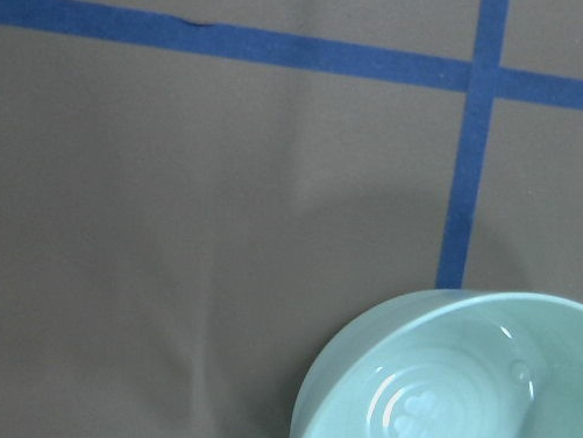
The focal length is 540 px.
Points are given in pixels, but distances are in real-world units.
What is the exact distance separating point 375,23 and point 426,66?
22mm

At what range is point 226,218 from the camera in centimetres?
17.2

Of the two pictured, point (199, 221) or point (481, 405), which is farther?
point (481, 405)

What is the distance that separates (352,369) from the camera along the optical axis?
0.138 metres

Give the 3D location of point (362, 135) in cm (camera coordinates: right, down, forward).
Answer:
(2.3, -2.7, 17.6)

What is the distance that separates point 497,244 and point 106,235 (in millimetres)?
131

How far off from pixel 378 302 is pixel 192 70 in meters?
0.097

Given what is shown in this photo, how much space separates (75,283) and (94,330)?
16 mm

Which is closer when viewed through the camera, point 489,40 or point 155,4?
point 155,4

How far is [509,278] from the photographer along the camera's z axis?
0.194 m

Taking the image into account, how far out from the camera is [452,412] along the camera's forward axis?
0.193 metres

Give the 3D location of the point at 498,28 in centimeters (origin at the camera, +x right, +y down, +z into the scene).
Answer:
(6.7, -6.2, 17.9)

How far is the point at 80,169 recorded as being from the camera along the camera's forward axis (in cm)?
16.2

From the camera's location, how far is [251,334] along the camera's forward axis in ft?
0.587

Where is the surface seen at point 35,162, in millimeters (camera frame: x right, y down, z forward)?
(-77, -17, 159)

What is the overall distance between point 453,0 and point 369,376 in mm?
126

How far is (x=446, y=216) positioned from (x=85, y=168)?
0.388 ft

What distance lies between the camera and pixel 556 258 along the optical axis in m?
0.196

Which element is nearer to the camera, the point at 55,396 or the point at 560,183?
the point at 55,396

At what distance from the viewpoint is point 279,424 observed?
0.608 ft

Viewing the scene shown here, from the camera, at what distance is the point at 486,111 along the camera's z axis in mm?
183
